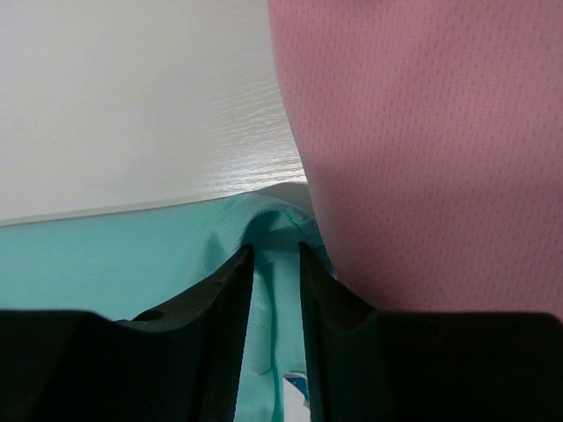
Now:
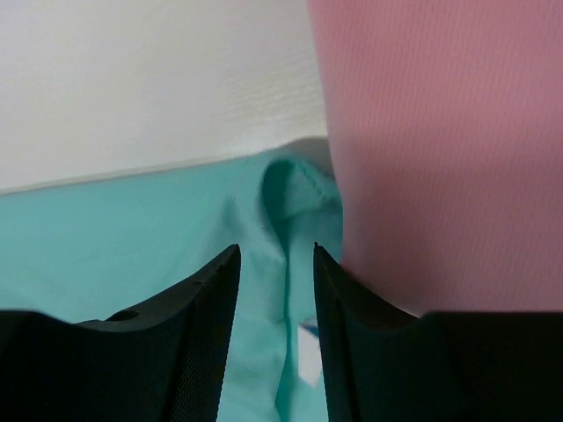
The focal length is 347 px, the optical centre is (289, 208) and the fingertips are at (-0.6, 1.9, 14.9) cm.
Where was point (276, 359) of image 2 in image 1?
[264, 409]
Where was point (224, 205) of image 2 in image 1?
[207, 246]
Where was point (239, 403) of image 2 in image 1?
out of view
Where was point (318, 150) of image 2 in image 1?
[297, 197]
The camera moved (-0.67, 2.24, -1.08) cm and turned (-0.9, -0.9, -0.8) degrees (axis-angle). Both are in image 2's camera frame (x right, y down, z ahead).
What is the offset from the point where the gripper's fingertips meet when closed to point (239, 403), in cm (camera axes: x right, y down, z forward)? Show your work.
Match in image 1: out of view, so can't triangulate
Depth by eye: about 21.6 cm
Right of the camera: about -3.1 cm
Down from the camera: about 12.3 cm
From the fingertips = (right, down, depth) - fingertips = (-3.1, 12.3, 21.6) - (-0.6, 1.9, 14.9) = (-2.5, 10.4, 6.7) cm
Would the fingertips close on that exact spot? no
